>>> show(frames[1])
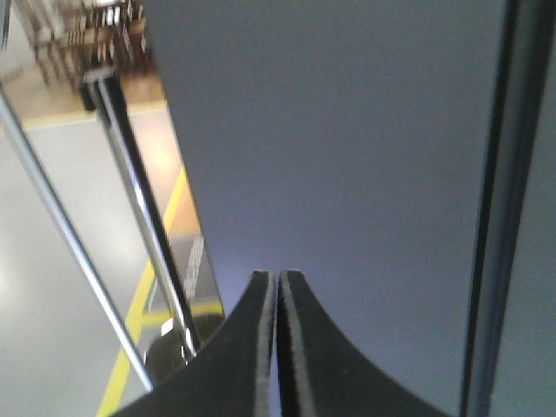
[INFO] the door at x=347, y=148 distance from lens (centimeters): 51
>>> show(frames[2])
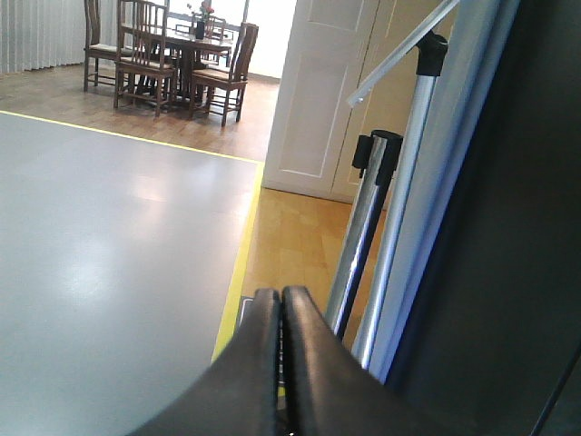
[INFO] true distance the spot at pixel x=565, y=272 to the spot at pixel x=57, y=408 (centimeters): 120
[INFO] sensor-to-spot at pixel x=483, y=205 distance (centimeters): 84
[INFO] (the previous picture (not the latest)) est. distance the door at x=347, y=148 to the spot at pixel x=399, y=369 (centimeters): 40
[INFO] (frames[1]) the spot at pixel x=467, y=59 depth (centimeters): 47
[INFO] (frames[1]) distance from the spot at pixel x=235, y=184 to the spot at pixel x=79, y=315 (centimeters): 133
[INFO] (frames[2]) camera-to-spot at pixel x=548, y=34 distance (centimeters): 82
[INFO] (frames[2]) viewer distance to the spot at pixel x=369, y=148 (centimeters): 76
